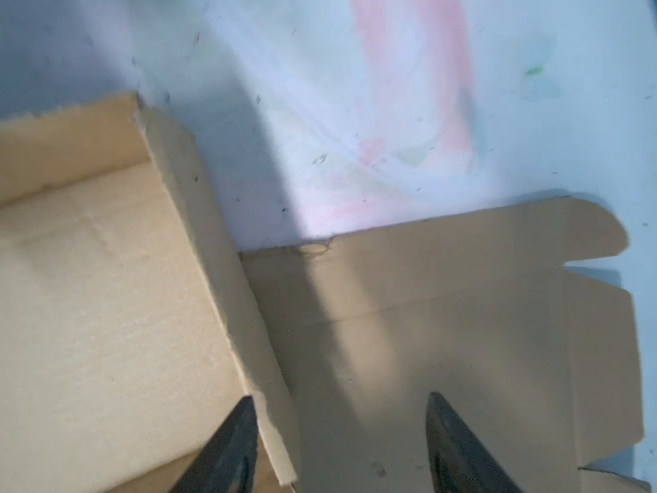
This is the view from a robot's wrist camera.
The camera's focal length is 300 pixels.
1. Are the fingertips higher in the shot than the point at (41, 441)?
Yes.
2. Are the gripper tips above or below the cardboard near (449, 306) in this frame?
Below.
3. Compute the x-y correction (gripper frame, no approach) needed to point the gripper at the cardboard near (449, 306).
Right: 3 inches, down: 2 inches.
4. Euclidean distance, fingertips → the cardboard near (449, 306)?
6 inches.
